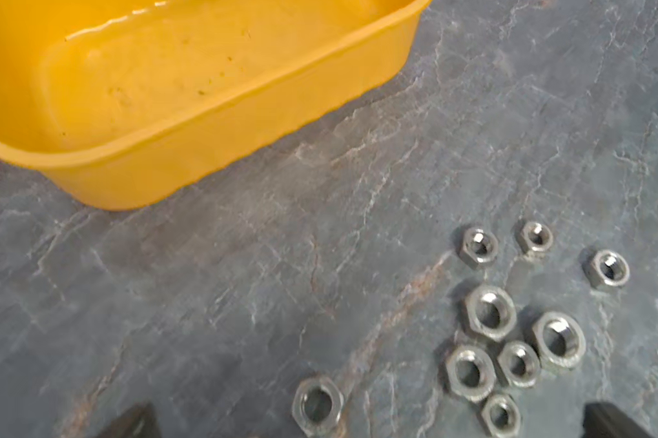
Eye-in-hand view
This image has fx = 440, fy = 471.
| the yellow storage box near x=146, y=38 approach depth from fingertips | 240 mm |
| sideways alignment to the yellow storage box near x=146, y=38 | left: 147 mm |
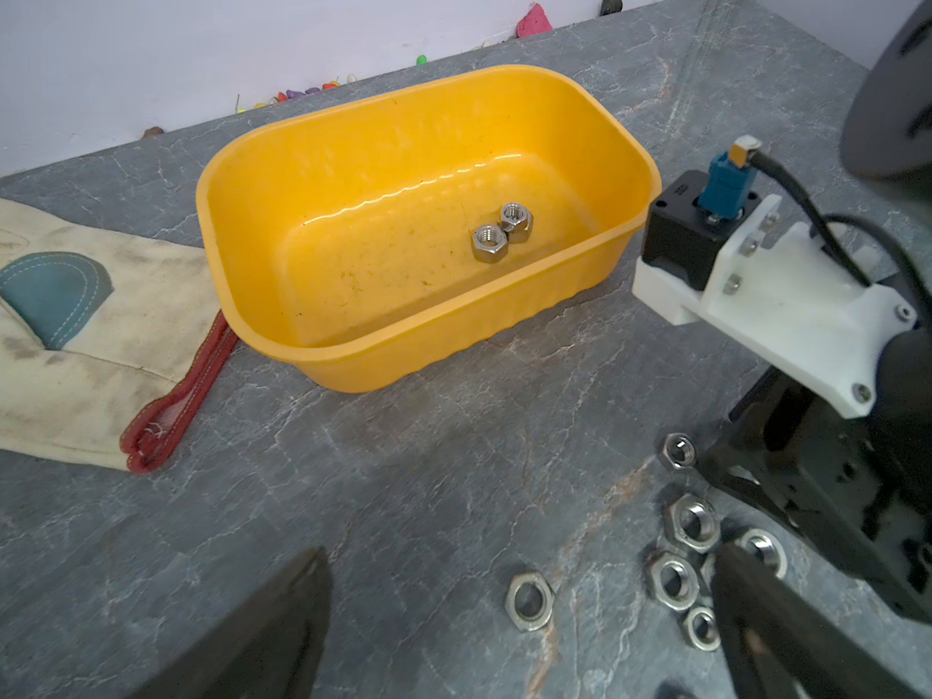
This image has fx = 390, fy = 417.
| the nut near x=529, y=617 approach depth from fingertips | 47 mm |
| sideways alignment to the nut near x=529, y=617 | right: 6 mm |
